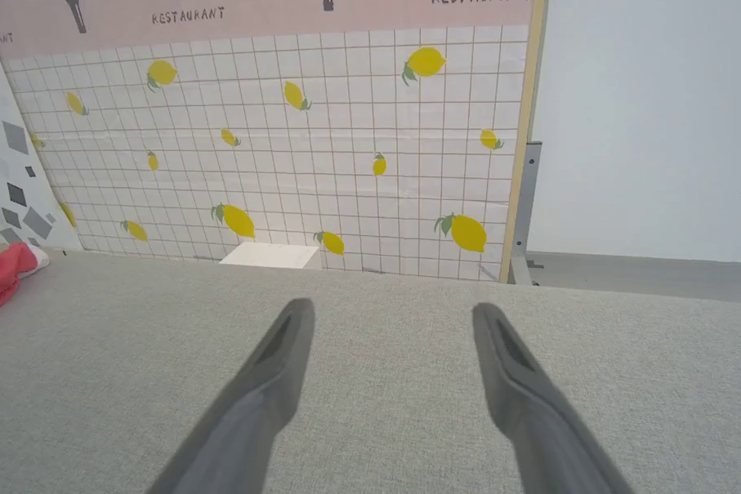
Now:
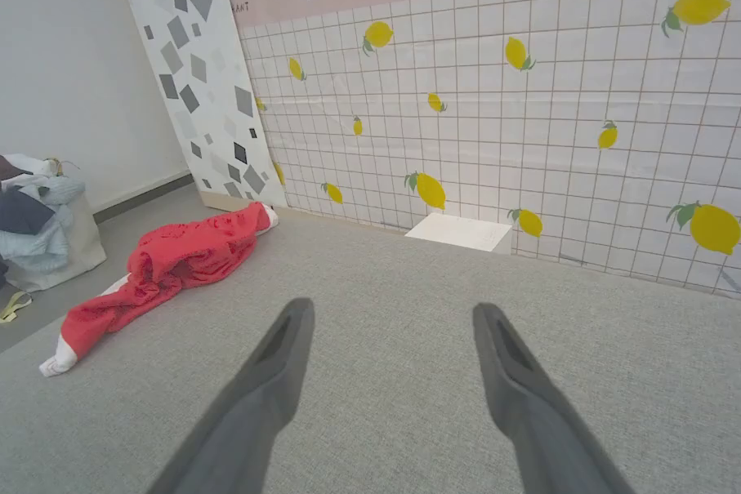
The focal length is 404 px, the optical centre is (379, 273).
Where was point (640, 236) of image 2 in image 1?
[419, 245]
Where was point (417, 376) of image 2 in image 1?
[180, 377]
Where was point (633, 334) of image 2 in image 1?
[368, 311]
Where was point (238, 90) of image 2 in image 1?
[7, 125]
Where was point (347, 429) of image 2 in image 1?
[105, 437]
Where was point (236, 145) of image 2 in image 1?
[11, 186]
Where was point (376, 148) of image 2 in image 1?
[177, 182]
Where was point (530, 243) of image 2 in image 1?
[337, 261]
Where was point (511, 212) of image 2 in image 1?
[315, 235]
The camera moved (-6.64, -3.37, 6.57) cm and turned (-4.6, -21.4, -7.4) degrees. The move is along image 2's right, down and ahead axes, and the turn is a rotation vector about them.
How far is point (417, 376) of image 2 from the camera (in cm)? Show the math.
Match in image 1: (180, 377)
Lens distortion: small
Without the rotation = (180, 377) rotated by (4.6, 21.4, 7.4) degrees = (338, 320)
Parallax in x = 338 - 417 = -79 px
Pixels from centre = 338 - 379 = -41 px
Depth = (focal length * move right - pixels from centre * move ahead) / parallax = (404 * (-6.64) - (-41) * 6.57) / (-79) = (-2682.56 - (-269.37)) / (-79) = -2413.19 / (-79) = 30.5 cm
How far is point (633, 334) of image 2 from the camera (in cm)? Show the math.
Match in image 1: (368, 311)
Lens distortion: small
Without the rotation = (368, 311) rotated by (4.6, 21.4, 7.4) degrees = (521, 288)
Parallax in x = 521 - 633 = -112 px
Pixels from centre = 521 - 379 = 142 px
Depth = (focal length * move right - pixels from centre * move ahead) / parallax = (404 * (-6.64) - 142 * 6.57) / (-112) = (-2682.56 - 932.94) / (-112) = -3615.5 / (-112) = 32.3 cm
